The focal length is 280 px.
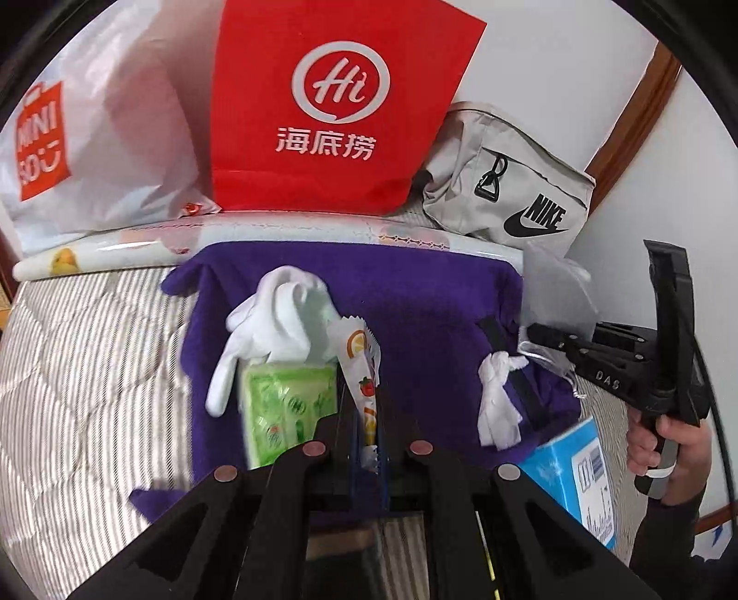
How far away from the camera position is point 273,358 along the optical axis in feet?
0.488

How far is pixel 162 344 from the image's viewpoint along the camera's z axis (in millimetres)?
182

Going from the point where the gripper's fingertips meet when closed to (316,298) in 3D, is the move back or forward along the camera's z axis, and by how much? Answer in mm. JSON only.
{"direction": "forward", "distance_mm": 75}

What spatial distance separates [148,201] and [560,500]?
0.430 metres

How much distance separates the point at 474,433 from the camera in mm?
212

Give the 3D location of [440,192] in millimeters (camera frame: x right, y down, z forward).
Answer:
(99, -166, 332)

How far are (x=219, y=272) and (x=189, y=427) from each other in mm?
117

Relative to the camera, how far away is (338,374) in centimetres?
16.6

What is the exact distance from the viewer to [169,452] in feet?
0.477

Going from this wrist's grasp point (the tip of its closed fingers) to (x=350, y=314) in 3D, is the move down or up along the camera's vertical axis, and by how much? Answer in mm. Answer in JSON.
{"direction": "up", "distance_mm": 40}

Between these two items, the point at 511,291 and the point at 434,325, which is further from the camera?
the point at 511,291

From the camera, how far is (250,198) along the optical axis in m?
0.267

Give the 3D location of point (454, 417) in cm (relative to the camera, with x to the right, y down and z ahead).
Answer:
(7.4, 7.9, 21.7)

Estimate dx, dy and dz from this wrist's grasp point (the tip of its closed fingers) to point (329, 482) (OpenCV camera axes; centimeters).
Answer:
(-0.9, 0.7, -6.6)

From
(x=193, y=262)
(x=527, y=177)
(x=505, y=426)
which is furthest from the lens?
(x=527, y=177)

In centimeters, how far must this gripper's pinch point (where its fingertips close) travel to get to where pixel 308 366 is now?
4.0

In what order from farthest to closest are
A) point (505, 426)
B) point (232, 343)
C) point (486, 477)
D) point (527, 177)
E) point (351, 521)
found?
point (527, 177) > point (505, 426) > point (232, 343) > point (351, 521) > point (486, 477)

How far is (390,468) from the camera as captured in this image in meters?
0.067

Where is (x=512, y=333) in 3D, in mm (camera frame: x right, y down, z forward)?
(167, 14, 290)

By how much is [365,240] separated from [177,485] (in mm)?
251

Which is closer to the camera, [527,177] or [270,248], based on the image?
[270,248]

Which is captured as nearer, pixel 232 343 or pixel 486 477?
pixel 486 477

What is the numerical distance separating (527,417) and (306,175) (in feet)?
1.094

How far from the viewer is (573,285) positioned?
0.566ft

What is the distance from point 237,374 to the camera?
14.9 cm

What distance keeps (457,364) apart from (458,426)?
0.060 meters

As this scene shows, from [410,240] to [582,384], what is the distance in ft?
1.037
